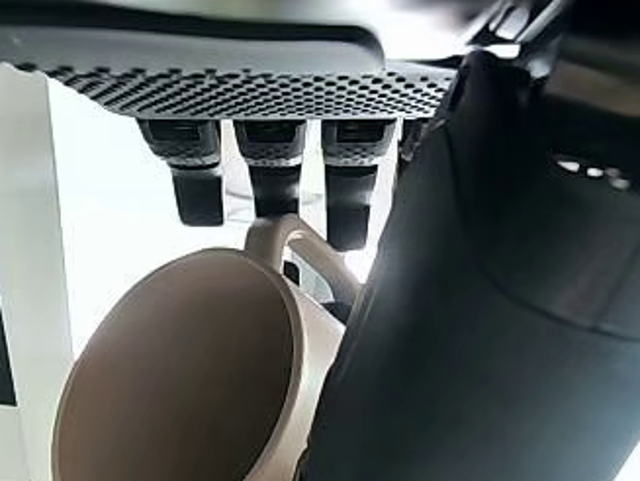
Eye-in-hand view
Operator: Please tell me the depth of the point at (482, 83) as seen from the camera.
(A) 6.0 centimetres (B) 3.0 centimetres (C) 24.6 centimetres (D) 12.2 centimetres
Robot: (A)
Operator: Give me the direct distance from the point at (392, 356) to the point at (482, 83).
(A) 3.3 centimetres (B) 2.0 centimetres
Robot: (A)
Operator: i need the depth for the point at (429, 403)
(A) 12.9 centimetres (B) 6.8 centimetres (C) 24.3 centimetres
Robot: (B)
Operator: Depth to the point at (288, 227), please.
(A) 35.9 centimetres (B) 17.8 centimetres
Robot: (B)
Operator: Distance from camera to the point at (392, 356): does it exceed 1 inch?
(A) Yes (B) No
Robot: (A)
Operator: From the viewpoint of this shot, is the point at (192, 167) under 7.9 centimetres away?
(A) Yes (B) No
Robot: (B)
